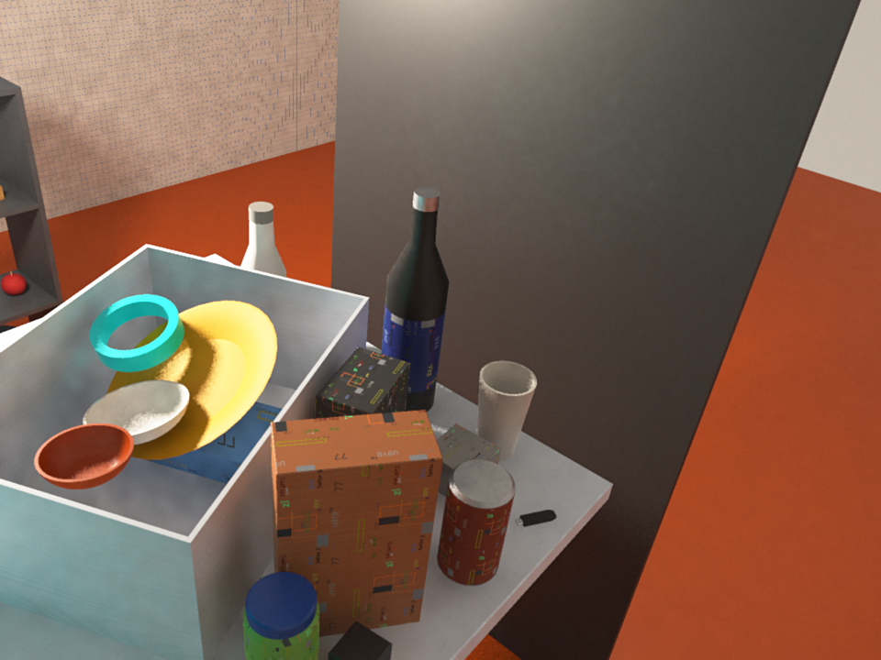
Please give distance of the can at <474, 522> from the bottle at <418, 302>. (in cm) 28.4
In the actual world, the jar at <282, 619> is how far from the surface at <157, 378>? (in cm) 36.1
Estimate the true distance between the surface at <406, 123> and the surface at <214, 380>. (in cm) 66.3
